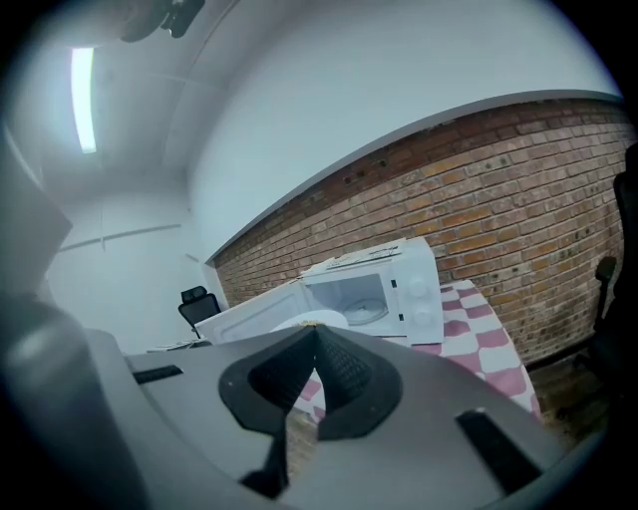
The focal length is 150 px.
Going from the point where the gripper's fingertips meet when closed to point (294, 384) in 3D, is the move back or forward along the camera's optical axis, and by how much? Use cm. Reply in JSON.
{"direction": "back", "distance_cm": 2.9}

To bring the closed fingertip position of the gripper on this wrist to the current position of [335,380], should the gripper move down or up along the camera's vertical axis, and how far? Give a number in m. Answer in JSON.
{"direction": "down", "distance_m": 0.028}

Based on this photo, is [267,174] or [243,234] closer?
[267,174]

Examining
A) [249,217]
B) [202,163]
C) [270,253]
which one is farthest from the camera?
[202,163]

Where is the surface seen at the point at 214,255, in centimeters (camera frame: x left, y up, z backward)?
(135.9, -4.0, -175.6)

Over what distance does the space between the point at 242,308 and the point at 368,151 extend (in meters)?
0.769

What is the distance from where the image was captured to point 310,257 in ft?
3.175

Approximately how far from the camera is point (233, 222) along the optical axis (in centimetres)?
118.3

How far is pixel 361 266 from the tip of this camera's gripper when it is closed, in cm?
32.3

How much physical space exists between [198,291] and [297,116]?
2122 millimetres

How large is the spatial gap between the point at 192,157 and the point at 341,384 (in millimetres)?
2970

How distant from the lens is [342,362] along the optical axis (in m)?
0.074

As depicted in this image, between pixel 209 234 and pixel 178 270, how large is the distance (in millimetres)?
890

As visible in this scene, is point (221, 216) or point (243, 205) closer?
point (243, 205)

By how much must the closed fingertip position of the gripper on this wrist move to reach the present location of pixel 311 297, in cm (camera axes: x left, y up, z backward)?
(1.9, -11.7, -44.9)

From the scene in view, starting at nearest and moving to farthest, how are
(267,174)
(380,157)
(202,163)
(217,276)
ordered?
(380,157)
(267,174)
(202,163)
(217,276)

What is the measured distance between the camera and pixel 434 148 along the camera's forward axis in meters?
0.472

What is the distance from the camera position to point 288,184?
0.771 metres

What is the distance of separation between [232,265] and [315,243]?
4.174 feet

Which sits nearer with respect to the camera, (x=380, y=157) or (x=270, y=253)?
(x=380, y=157)

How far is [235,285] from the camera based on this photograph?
174.4cm

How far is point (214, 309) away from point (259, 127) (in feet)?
6.614

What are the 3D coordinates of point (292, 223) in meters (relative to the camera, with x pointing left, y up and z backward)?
(0.173, 0.194, -0.993)

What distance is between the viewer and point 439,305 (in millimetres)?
273

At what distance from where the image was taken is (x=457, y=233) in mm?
502

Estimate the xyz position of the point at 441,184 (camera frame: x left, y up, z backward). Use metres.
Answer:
(-0.516, 0.285, -0.498)

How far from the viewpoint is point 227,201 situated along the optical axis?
46.98 inches
